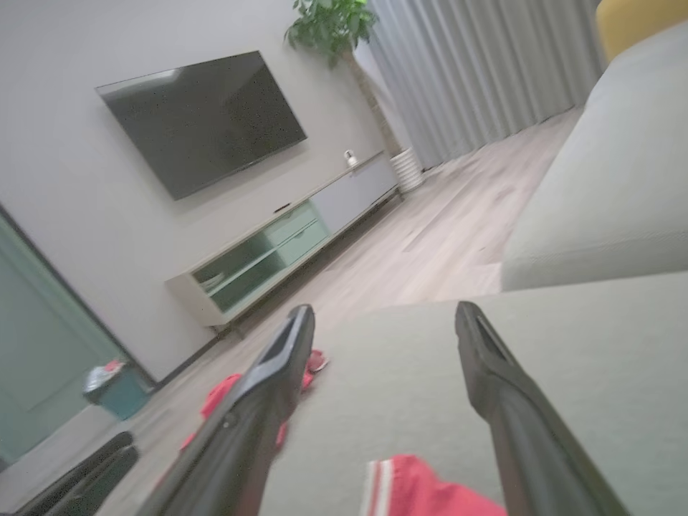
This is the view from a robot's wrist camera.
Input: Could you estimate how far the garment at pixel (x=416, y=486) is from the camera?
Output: 0.19 metres
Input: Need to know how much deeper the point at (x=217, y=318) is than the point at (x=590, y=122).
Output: 1.29 metres
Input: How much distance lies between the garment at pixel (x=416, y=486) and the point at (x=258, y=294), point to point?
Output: 2.17 metres
